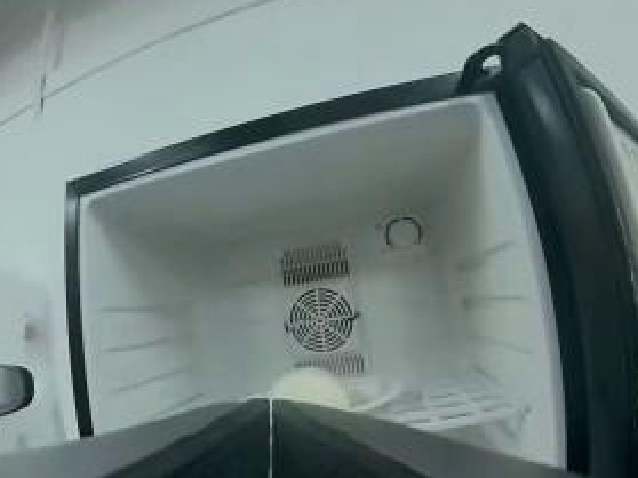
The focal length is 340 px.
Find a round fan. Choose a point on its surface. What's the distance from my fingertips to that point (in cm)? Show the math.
Where the fingertips would meet: pixel (252, 389), depth ≈ 10.7 cm
Round fan: pixel (321, 319), depth ≈ 41.7 cm
Ahead = object depth − fingertip depth = 41.7 − 10.7 = 31.0 cm
Right of the fingertips ≈ 6.6 cm
Down from the fingertips ≈ 6.1 cm
Total distance = √(ahead² + right² + down²) = √(31.0² + 6.6² + 6.1²) = 32.3 cm
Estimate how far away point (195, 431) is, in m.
0.083
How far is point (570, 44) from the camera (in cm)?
79.6
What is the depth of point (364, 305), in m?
0.414
